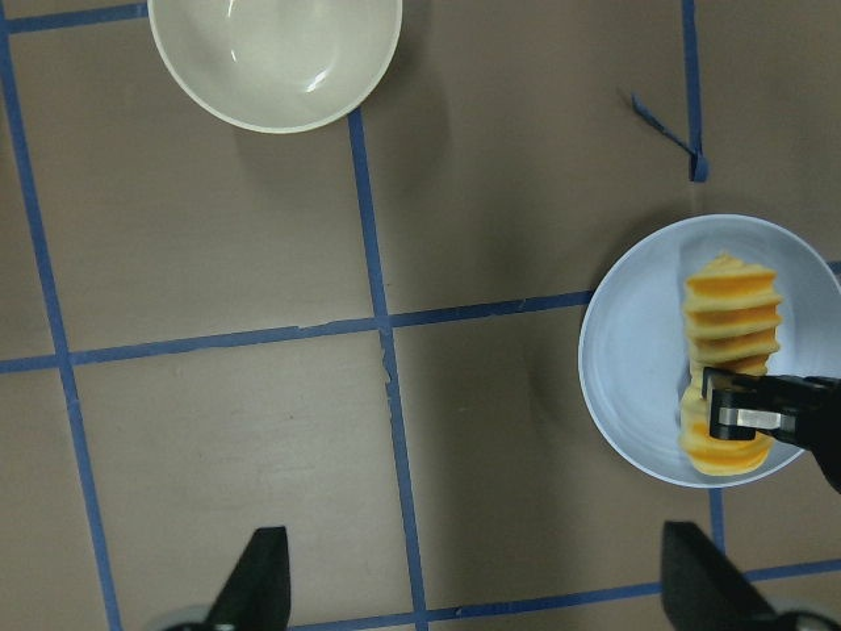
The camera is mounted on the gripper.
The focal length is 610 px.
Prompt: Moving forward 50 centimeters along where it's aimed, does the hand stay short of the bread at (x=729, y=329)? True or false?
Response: False.

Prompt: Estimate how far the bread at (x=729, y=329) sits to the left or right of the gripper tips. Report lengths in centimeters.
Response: 19.2 to the right

